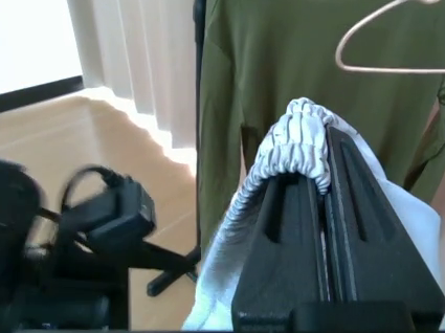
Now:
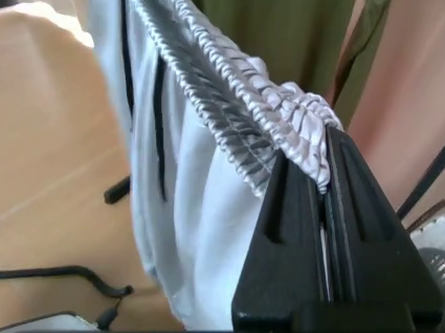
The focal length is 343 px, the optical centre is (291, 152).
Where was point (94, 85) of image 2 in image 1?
[144, 166]
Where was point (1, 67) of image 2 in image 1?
[61, 147]
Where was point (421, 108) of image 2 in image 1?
out of view
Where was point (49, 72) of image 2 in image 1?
[104, 153]
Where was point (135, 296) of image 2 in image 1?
out of view
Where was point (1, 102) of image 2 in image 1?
[57, 181]
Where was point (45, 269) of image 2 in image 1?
out of view
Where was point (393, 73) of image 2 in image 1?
out of view
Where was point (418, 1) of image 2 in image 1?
out of view
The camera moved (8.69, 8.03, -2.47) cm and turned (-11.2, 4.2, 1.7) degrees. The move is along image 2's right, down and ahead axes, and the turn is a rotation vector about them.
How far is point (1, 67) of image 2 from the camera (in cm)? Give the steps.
Same point in image 1: (61, 147)
Lens distortion: too large to triangulate
Depth by eye: about 132.7 cm
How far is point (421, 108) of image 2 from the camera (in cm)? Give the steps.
Same point in image 1: out of view, so can't triangulate
Depth by eye: about 81.6 cm
